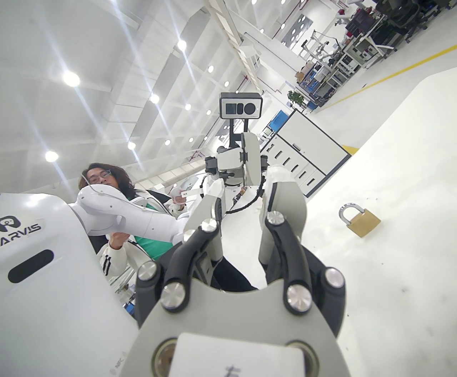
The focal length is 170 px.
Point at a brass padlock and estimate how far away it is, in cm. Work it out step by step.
Pixel: (365, 221)
Edges: (349, 228), (365, 208)
Span in pixels = √((365 − 349)² + (228 − 208)²) = 26 px
Real span ≈ 4.3 cm
Distance = focal length × real span ÷ span in pixels = 170 × 4.3 ÷ 26 = 28.1 cm
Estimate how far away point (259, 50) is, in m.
4.772
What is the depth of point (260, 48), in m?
4.742
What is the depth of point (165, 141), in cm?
543.7
